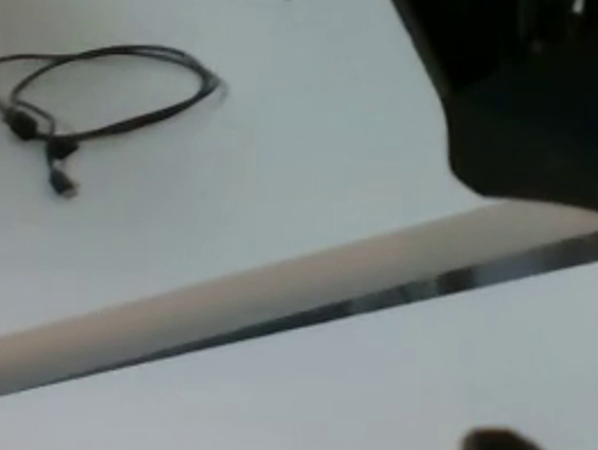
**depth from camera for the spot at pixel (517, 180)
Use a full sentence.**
Seen from the camera, the spot at pixel (517, 180) lies at a depth of 24.0 centimeters.

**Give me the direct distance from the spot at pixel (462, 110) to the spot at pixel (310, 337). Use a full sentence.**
The segment joining the spot at pixel (462, 110) and the spot at pixel (310, 337) has a length of 41.0 centimeters.

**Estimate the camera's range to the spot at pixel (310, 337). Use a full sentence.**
Looking through the camera, the spot at pixel (310, 337) is about 64.3 centimeters away.

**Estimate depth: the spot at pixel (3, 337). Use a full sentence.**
Along the camera's viewing axis, the spot at pixel (3, 337) is 66.0 centimeters out.

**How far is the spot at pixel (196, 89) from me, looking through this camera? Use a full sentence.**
From the lens, the spot at pixel (196, 89) is about 86.2 centimeters away.

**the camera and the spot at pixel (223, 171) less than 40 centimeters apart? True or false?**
false

